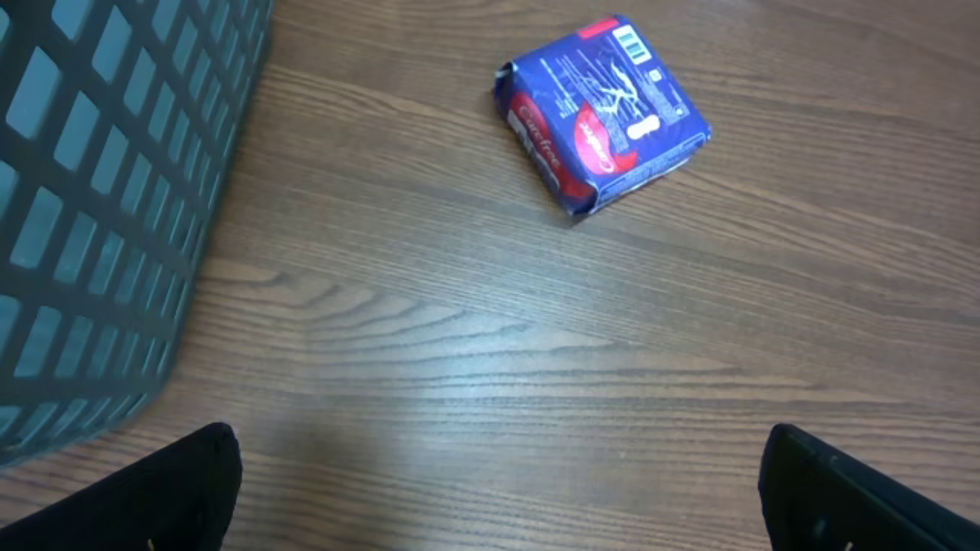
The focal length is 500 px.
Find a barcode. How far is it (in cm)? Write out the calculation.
Pixel: (623, 32)
Edges: (620, 27), (644, 61)
Size in pixels = sqrt((644 - 620)^2 + (61 - 27)^2) = 42 px
Real size ≈ 3.3 cm
Distance from the camera = focal length * real size / size in pixels = 500 * 3.3 / 42 = 39.3 cm
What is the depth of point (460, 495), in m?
0.339
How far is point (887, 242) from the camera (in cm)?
45.1
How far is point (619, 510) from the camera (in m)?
0.355
